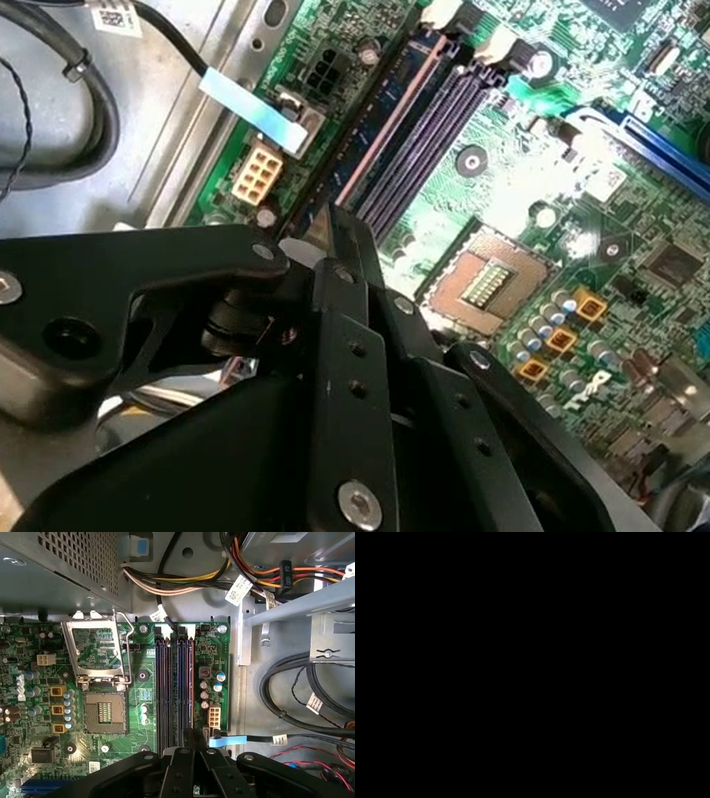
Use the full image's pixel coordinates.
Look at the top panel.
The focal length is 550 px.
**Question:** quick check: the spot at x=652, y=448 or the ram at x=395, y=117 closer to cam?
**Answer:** ram at x=395, y=117

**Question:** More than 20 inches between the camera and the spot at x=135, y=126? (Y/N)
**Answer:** N

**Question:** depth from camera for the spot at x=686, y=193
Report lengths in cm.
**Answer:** 22.4

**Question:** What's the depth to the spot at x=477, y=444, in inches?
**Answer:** 3.3

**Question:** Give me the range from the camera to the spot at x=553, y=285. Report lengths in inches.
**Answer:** 9.3

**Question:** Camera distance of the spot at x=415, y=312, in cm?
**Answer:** 12.7

